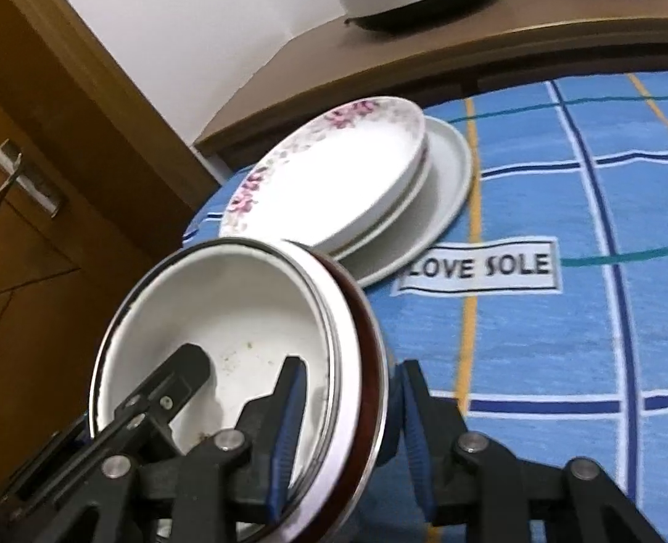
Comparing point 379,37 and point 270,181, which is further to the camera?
point 379,37

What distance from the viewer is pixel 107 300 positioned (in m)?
0.561

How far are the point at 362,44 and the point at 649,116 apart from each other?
0.352m

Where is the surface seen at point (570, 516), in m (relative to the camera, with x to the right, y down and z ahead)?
(0.045, 0.047, 0.051)

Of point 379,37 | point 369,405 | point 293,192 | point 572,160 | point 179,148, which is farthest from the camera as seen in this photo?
point 179,148

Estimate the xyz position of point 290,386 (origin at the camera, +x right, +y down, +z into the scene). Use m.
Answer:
(-0.012, 0.031, 0.099)

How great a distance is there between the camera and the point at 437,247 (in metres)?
0.224

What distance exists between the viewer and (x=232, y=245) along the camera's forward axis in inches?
5.20

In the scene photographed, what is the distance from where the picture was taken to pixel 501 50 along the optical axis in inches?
11.33

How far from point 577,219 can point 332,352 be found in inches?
6.85

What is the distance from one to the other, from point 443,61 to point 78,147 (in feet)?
1.617

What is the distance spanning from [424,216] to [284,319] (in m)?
0.139

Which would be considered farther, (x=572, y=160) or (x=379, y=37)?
(x=379, y=37)

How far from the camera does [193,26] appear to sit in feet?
1.597

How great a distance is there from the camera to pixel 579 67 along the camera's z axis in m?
0.268

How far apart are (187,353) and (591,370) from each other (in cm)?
18.0

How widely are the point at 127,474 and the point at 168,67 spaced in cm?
55.2

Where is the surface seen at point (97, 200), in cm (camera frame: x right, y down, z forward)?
(-39.4, -11.8, 53.1)

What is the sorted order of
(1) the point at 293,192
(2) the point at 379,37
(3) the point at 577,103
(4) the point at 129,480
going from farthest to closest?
(2) the point at 379,37 > (1) the point at 293,192 > (3) the point at 577,103 > (4) the point at 129,480

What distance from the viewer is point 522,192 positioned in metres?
0.216

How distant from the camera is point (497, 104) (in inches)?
11.16

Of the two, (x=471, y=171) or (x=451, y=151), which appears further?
(x=451, y=151)

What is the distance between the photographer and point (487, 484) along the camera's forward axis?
0.060 meters
